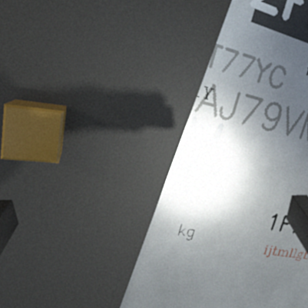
**Question:** Tell me by how much the point at 95,115 is farther from the camera than the cube at 32,131. Report lengths in cm. Round it. Just the number.
**Answer:** 3

**Question:** camera distance: the point at 163,59 less than the point at 100,277? Answer yes or no.
**Answer:** yes

**Question:** Estimate depth: the point at 15,269. Report lengths in cm. Round it. Just the number.
**Answer:** 17

**Question:** Now determine: the point at 290,286 or the point at 242,77, which is farther from the camera?
**Answer:** point at 290,286

**Question:** What depth does the camera see the point at 279,74 at? Report lengths in cm. Round it. Just the number.
**Answer:** 17

**Question:** Give me the direct distance from the point at 279,74 to the cube at 32,131. Report lengths in cm. Round it. Just the number.
**Answer:** 14

